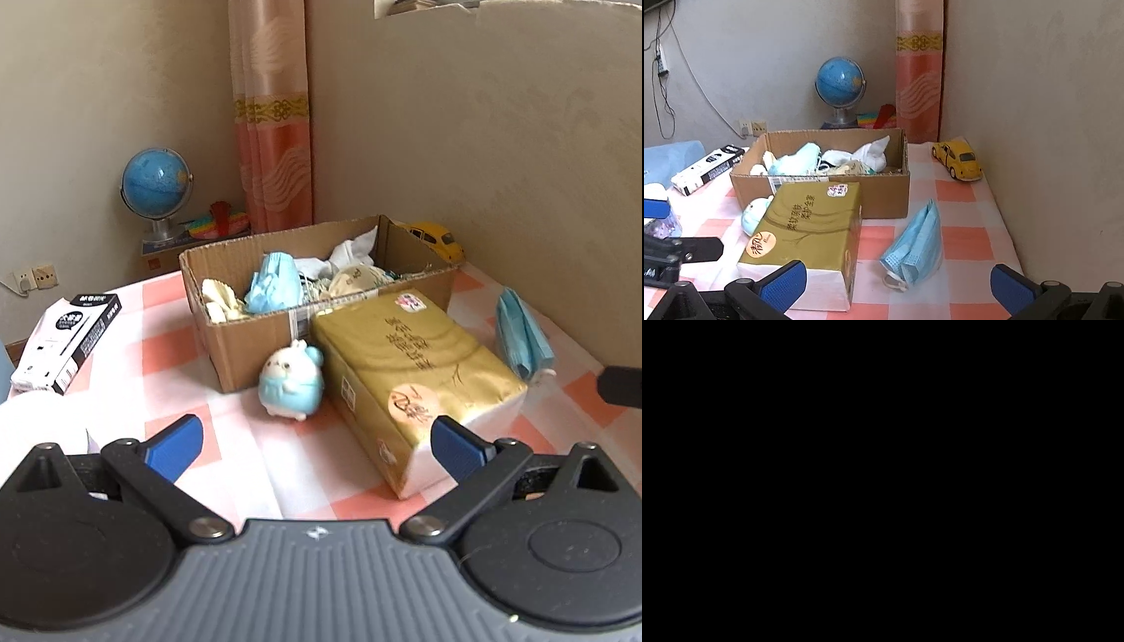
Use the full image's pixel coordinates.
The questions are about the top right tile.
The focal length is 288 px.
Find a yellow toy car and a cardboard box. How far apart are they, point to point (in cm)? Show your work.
Yellow toy car: pixel (960, 160), depth ≈ 43.0 cm
Cardboard box: pixel (886, 192), depth ≈ 33.2 cm
Offset across the image ≈ 11.8 cm
Depth offset = 43.0 − 33.2 = 9.8 cm
Total distance = √(offset across the image² + depth offset²) = √(11.8² + 9.8²) = 15.3 cm
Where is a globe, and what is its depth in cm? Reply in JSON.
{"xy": [840, 88], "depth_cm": 105.8}
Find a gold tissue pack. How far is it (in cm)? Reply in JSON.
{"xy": [809, 231], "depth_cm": 24.3}
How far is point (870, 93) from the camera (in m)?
1.27
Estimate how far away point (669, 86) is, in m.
1.13
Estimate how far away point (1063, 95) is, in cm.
21.3
